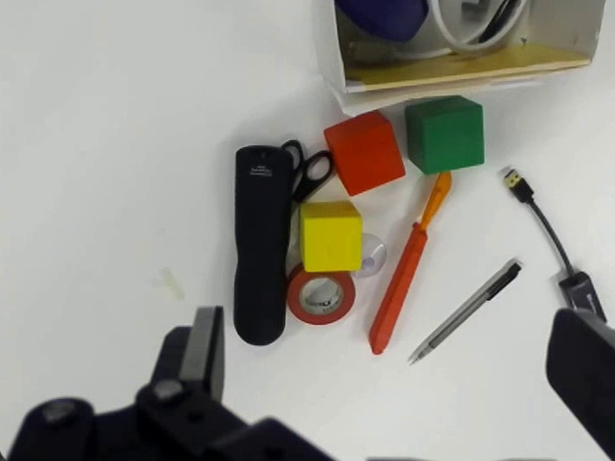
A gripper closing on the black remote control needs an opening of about 5 centimeters.
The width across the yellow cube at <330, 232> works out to 5 centimeters.
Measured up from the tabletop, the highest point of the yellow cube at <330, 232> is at 5 centimeters.
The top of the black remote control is 3 centimeters above the tabletop.
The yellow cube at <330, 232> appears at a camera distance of 51 centimeters.
